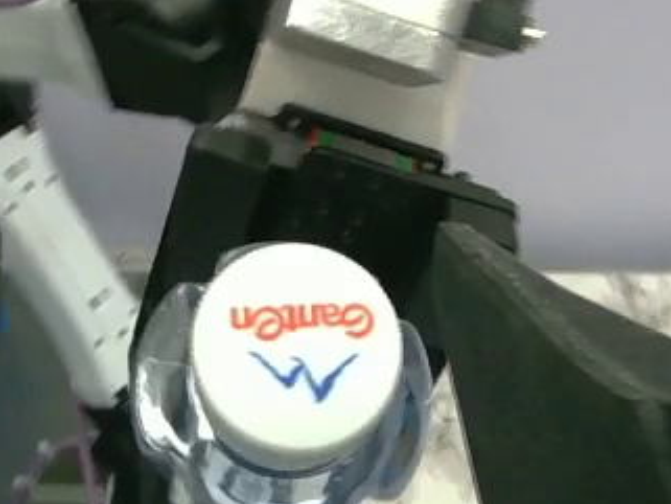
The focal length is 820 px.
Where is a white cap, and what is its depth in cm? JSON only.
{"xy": [297, 335], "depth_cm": 12.0}
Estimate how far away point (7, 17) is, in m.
0.406
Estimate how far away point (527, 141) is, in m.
0.785
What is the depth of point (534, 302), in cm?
10.1
